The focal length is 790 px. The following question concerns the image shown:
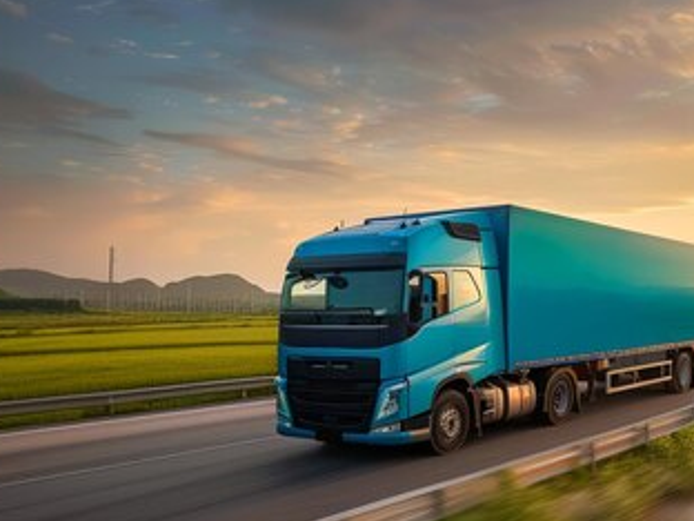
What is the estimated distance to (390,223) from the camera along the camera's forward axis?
1295 centimetres

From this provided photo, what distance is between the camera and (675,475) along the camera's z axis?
8.74 metres

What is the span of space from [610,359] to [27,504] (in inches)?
432

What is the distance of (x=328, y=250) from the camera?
12361mm

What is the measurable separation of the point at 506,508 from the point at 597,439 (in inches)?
67.0

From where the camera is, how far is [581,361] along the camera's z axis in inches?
579

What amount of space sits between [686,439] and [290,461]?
6.07m

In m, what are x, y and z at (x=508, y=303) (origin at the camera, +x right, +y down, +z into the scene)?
(2.63, 0.71, 12.67)

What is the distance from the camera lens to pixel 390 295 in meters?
11.2

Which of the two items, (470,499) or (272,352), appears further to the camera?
(272,352)

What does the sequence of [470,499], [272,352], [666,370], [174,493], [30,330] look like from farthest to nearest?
1. [30,330]
2. [272,352]
3. [666,370]
4. [174,493]
5. [470,499]

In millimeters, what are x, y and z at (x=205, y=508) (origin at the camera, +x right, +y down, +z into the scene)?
(-1536, 2784, 9233)

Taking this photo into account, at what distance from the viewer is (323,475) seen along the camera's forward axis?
1068 cm

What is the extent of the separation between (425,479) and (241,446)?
4337mm

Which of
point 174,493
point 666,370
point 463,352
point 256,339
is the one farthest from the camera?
point 256,339

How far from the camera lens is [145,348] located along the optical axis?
4153 centimetres

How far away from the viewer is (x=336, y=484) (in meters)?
10.1

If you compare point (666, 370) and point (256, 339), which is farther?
point (256, 339)

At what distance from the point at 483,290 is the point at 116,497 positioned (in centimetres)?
591

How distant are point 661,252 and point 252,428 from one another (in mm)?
10222

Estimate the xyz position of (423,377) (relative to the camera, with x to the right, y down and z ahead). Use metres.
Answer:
(1.10, 1.67, 11.22)

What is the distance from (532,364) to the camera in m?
13.2

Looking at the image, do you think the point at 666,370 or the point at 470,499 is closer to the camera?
the point at 470,499
